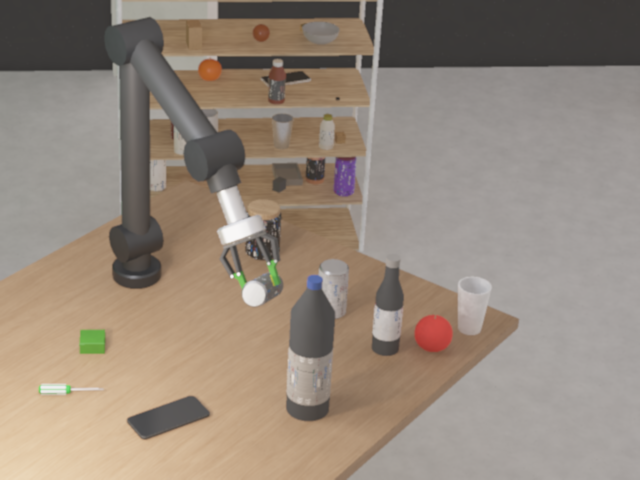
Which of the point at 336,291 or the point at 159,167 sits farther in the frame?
the point at 159,167

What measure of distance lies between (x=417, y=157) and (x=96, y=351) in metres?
2.712

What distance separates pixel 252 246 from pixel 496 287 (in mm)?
1584

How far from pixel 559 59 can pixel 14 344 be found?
12.679 ft

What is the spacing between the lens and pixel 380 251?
4902 mm

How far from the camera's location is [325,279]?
311.9cm

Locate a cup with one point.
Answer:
[472,304]

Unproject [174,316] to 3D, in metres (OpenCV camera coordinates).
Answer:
(-0.322, 0.169, 3.149)

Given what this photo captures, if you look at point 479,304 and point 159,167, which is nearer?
point 479,304

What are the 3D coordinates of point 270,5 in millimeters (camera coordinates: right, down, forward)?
(-209, -992, 6017)

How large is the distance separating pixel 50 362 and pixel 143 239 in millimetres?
373

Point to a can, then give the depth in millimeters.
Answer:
(261, 290), 2795 millimeters

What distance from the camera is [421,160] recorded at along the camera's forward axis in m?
5.503

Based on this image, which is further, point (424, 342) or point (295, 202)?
point (295, 202)

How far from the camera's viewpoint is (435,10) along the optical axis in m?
6.131

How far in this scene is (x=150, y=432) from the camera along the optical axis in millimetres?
2784

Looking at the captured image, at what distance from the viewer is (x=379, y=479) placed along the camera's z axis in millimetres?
3871

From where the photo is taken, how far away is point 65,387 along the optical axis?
9.441 ft

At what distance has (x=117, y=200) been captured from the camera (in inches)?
201.28
